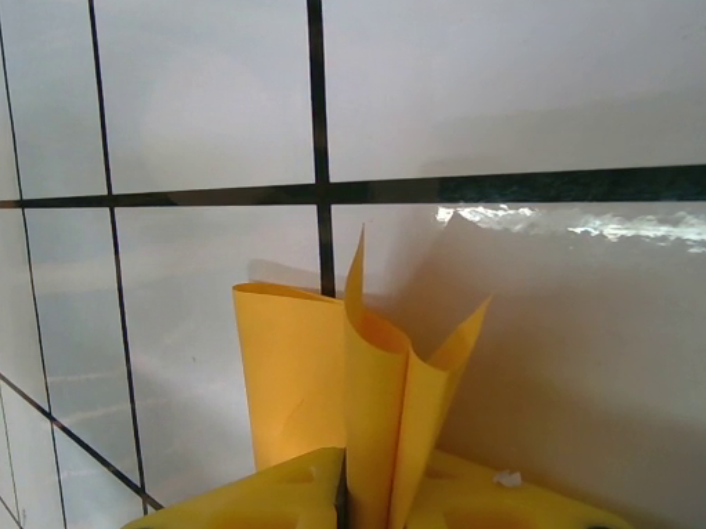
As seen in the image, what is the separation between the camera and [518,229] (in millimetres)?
75

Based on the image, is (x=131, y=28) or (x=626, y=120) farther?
(x=131, y=28)

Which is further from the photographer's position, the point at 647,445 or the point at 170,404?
the point at 170,404

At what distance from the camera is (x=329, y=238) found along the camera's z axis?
102mm

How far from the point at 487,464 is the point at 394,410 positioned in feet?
0.086

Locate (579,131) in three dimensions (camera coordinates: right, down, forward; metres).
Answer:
(0.028, -0.016, 0.067)

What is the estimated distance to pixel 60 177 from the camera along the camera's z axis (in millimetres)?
202

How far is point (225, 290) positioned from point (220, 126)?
3.8cm

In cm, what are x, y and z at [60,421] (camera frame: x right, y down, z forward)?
(-13.2, 7.1, 24.5)

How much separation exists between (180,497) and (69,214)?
10.9 cm

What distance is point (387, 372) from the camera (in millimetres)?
65

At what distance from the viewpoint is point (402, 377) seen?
66 mm

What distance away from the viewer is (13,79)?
226mm

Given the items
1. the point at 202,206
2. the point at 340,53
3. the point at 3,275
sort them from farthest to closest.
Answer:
the point at 3,275, the point at 202,206, the point at 340,53

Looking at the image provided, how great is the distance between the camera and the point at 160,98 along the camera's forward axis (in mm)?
140

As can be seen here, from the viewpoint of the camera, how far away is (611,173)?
0.213 feet

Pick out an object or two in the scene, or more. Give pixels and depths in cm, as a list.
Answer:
- table [539,60]: 7.0 cm
- paper plane [373,377]: 6.6 cm

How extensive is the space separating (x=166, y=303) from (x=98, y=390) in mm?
74
